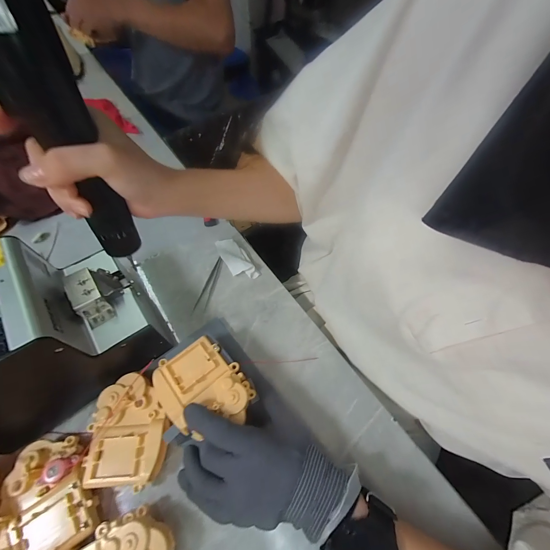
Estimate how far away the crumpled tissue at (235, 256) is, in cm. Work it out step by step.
Edge pixels: (225, 239), (252, 279)
Real size ~ 7.2 cm
Size in the image = sqrt((252 - 225)**2 + (279 - 239)**2) = 48 px
Focal length ~ 270 px
Depth = focal length * real size / size in the image = 270 * 7.2 / 48 = 40.5 cm
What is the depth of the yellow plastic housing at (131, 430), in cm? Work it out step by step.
Edge pixels: (135, 372), (122, 486)
Real size ~ 11.3 cm
Size in the image = sqrt((135 - 122)**2 + (486 - 372)**2) = 115 px
Depth = focal length * real size / size in the image = 270 * 11.3 / 115 = 26.5 cm
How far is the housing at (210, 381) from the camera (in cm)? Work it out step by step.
Edge pixels: (195, 340), (242, 424)
Real size ~ 9.4 cm
Size in the image = sqrt((242 - 195)**2 + (424 - 340)**2) = 96 px
Depth = focal length * real size / size in the image = 270 * 9.4 / 96 = 26.4 cm
